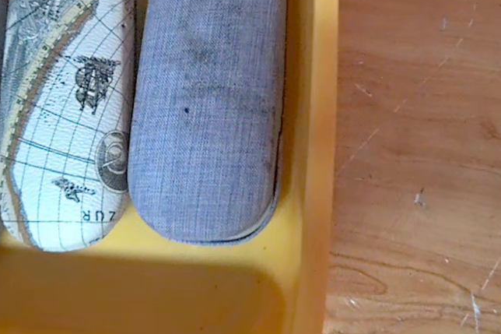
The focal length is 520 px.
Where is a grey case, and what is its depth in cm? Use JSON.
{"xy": [208, 102], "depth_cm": 20.9}
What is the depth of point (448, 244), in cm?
21.3
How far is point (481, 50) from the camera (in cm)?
23.2
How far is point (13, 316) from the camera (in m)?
0.236
